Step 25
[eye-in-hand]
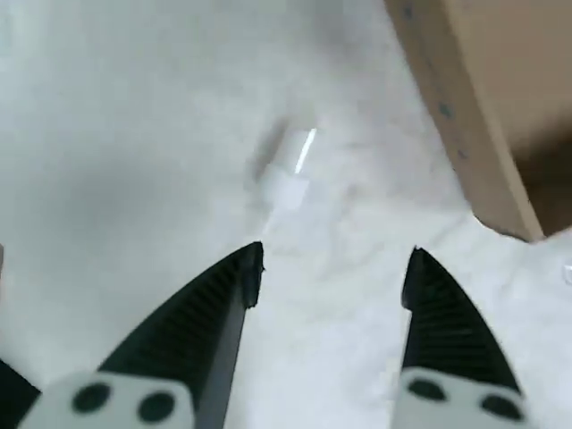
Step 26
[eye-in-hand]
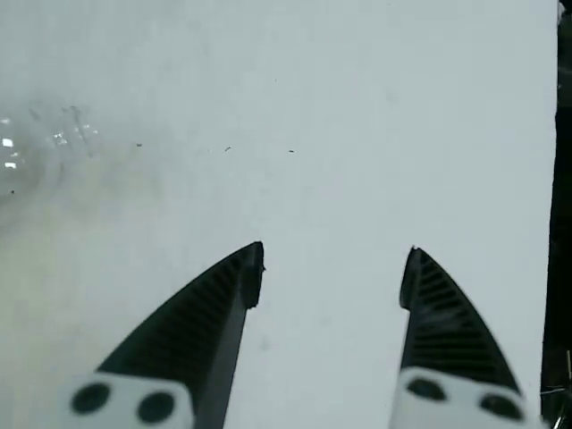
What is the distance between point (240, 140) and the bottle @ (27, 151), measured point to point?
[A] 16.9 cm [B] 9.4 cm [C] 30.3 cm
B
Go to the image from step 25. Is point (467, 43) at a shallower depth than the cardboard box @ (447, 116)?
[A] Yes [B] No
A
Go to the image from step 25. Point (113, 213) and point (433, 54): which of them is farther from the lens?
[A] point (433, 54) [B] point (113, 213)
B
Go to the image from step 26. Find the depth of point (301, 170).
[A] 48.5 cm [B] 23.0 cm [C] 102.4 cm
B
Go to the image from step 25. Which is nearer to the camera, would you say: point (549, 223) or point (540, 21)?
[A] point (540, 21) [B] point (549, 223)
B
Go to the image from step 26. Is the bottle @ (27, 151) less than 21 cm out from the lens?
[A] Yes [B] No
A
